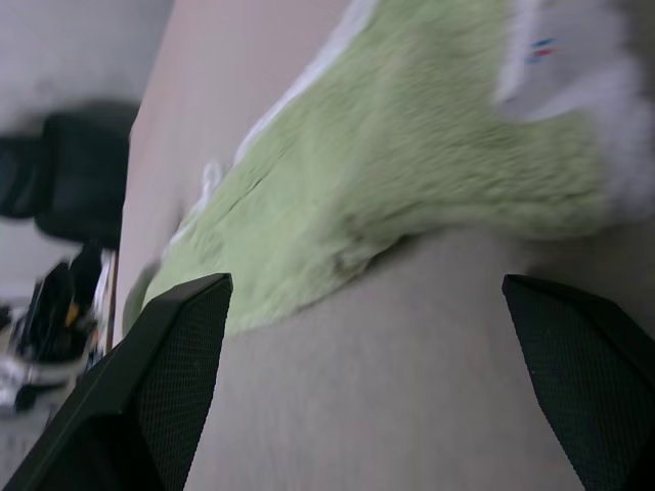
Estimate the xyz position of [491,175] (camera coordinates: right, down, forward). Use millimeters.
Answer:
(36, -15, 85)

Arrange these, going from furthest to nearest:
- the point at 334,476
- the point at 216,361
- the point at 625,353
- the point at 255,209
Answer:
the point at 255,209 > the point at 334,476 > the point at 216,361 > the point at 625,353

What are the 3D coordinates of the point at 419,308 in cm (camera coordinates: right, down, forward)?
(2.8, 1.8, 11.6)

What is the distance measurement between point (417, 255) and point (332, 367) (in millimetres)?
57

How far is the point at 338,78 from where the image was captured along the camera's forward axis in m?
0.16

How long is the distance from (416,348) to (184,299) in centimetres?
6.9

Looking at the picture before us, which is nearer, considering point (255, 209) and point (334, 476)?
point (334, 476)

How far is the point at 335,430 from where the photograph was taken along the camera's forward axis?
0.14 m

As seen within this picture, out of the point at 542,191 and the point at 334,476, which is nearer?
the point at 542,191

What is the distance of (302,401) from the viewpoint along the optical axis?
0.521 ft

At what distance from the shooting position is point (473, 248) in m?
0.10

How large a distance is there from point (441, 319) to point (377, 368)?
30mm

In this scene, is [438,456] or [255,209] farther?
[255,209]

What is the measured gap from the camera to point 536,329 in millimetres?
83

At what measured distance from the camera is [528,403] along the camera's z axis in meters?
0.09

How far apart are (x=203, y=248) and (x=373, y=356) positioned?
169 millimetres

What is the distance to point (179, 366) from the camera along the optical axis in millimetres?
68

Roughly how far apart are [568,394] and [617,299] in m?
0.02

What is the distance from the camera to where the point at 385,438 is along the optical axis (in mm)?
121

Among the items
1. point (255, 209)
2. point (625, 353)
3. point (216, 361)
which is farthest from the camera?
point (255, 209)

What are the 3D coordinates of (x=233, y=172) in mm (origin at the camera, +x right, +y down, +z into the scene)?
(-51, -42, 233)

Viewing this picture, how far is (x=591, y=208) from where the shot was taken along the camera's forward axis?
0.07 metres

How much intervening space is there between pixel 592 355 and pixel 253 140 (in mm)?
186
